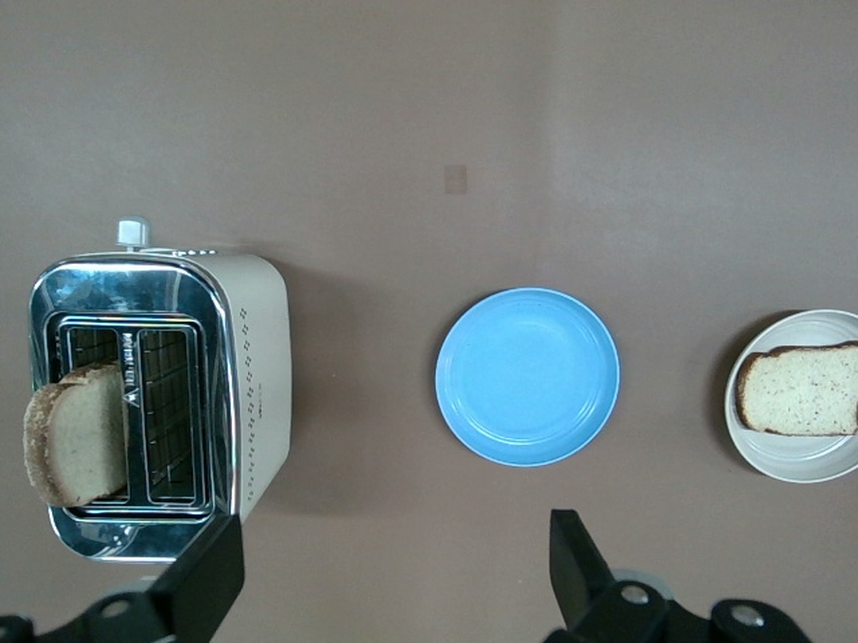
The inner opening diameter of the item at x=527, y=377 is 185 mm.
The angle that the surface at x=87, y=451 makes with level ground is 74 deg.
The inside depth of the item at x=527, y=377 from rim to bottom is 14 mm.
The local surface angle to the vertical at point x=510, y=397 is 89 deg.
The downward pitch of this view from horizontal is 82 deg.
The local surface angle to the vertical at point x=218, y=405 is 83 deg.
